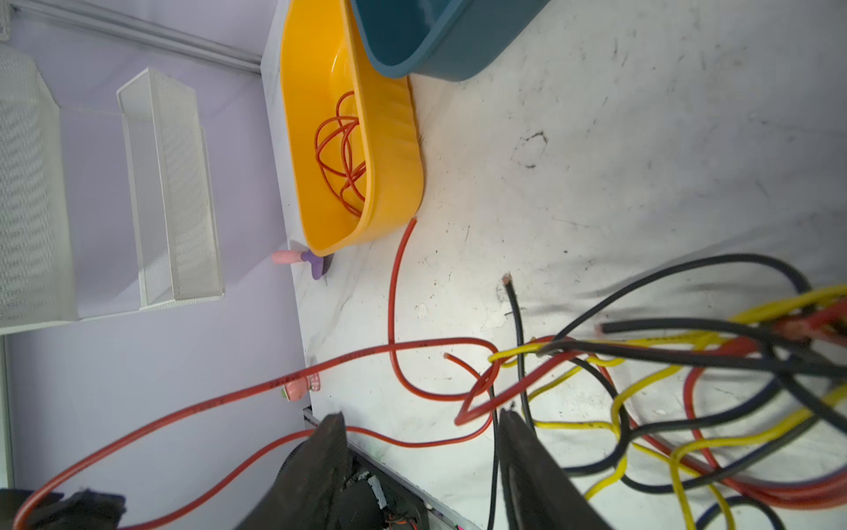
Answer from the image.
In the image, the sideways direction away from the teal plastic tub at x=442, y=39 for the gripper is left.
Side of the yellow oval plastic tub at x=327, y=69 the gripper is on (as seen in the image): right
Distance to the camera of the teal plastic tub at x=442, y=39, compared with the yellow oval plastic tub at x=327, y=69: closer.
